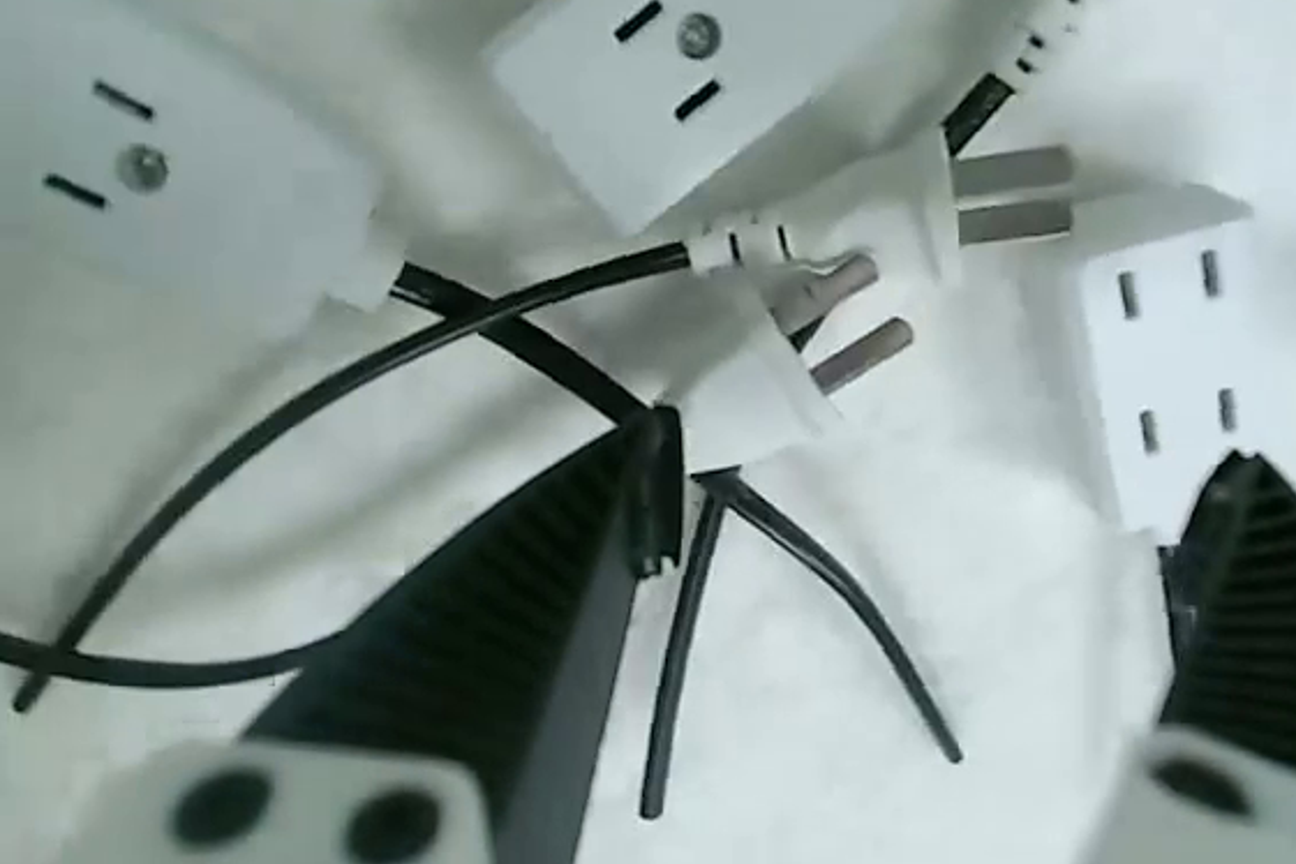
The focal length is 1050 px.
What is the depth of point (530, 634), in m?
0.094
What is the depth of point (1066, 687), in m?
0.190
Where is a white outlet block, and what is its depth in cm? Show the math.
Location: (1149, 315)
Opposite edges: (1066, 371), (1256, 361)
Size in the image = √((1256 − 1066)² + (371 − 361)²) = 190 px
True size ≈ 2.9 cm
Depth = focal length × true size / size in the image = 1050 × 2.9 / 190 = 16.0 cm
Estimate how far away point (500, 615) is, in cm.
9.6
